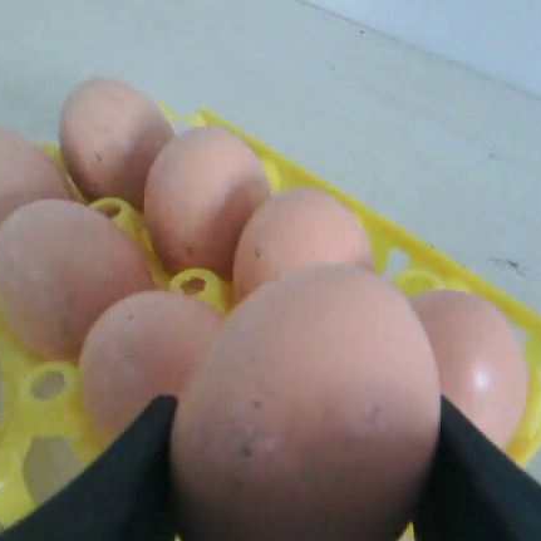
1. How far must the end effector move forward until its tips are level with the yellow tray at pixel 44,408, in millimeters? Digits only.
34
